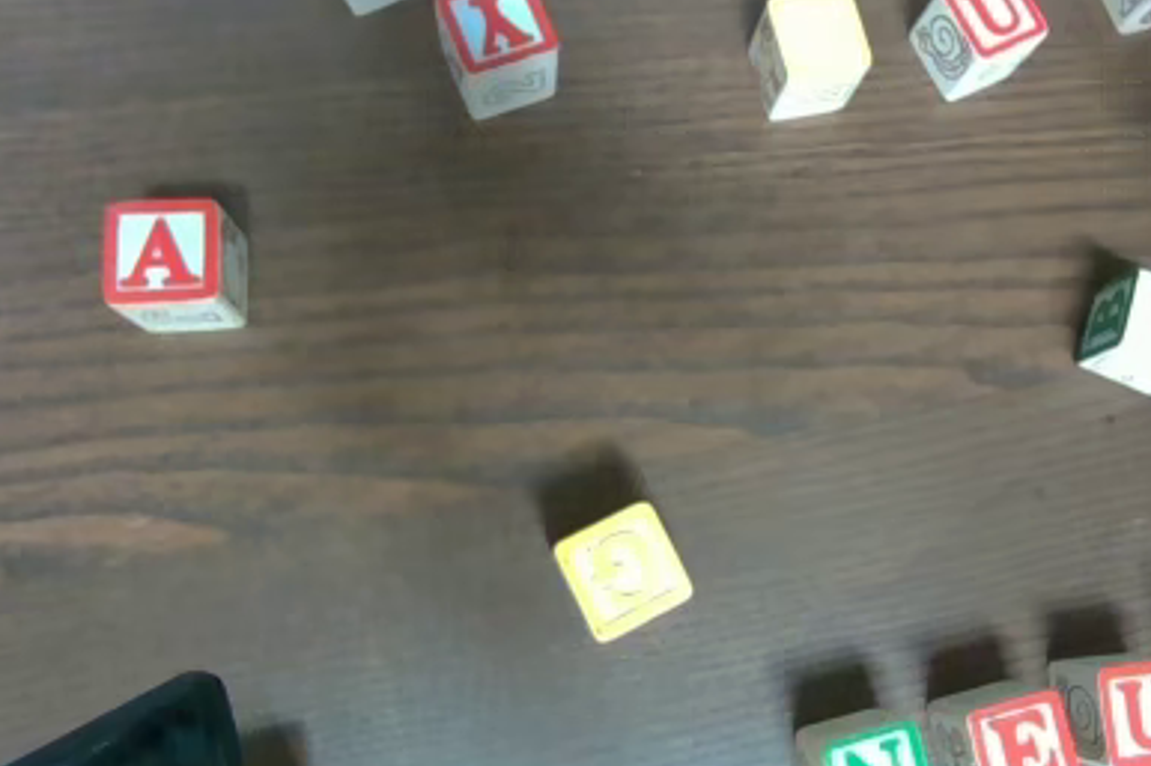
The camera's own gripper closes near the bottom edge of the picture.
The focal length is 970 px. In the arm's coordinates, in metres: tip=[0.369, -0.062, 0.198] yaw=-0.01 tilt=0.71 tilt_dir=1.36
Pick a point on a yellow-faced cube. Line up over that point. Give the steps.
Yellow-faced cube: at (624, 576)
Spot straight below the gripper: (568, 658)
Error right in the picture ~ 0.013 m
Error up in the picture ~ 0.023 m
Picture right, in the arm's axes = (cos(yaw), sin(yaw)) = (cos(-0.01), sin(-0.01)) = (1.000, -0.010)
Picture up, in the arm's axes = (-sin(yaw), cos(yaw)) = (0.010, 1.000)
Move = error right * picture right + error up * picture up = 0.013 * (1.000, -0.010) + 0.023 * (0.010, 1.000) = (0.013, 0.023) m
New position = tip + move = (0.369, -0.062) + (0.013, 0.023) = (0.382, -0.039) m
Length of the move = sqrt(0.013**2 + 0.023**2) = 0.026 m
Already lined up (within 0.02 m)? 0.026 >= 0.02, so no
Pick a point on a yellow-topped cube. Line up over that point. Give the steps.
Yellow-topped cube: at (812, 55)
Spot straight below the gripper: (568, 658)
Error right in the picture ~ 0.067 m
Error up in the picture ~ 0.187 m
Picture right, in the arm's axes = (cos(yaw), sin(yaw)) = (cos(-0.01), sin(-0.01)) = (1.000, -0.010)
Picture up, in the arm's axes = (-sin(yaw), cos(yaw)) = (0.010, 1.000)
Move = error right * picture right + error up * picture up = 0.067 * (1.000, -0.010) + 0.187 * (0.010, 1.000) = (0.069, 0.186) m
New position = tip + move = (0.369, -0.062) + (0.069, 0.186) = (0.438, 0.124) m
Length of the move = sqrt(0.069**2 + 0.186**2) = 0.198 m
Already lined up (within 0.02 m)? 0.198 >= 0.02, so no
